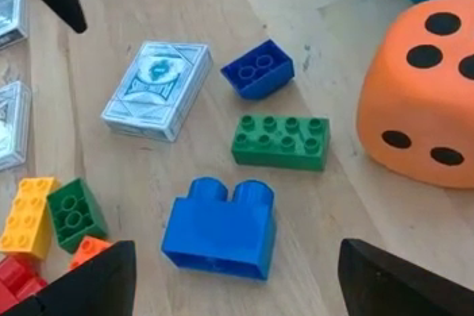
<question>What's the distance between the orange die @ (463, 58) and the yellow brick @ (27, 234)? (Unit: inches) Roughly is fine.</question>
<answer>Around 12 in</answer>
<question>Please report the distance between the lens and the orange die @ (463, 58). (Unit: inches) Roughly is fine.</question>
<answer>Around 9 in</answer>
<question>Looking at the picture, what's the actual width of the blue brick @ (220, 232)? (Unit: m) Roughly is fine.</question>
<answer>Around 0.07 m</answer>
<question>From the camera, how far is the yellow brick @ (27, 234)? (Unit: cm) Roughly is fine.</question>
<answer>Around 33 cm</answer>
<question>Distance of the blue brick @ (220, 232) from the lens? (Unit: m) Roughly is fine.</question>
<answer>Around 0.26 m</answer>
